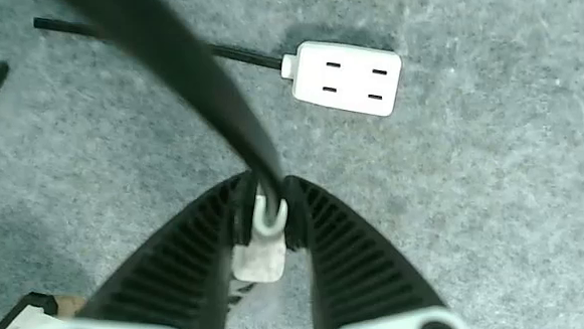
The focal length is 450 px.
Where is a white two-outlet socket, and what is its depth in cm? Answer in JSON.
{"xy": [346, 76], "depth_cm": 21.2}
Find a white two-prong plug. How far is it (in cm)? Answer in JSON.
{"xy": [260, 248], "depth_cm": 11.9}
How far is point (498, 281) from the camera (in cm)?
25.3
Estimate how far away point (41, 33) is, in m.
0.232
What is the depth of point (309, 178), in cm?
24.4
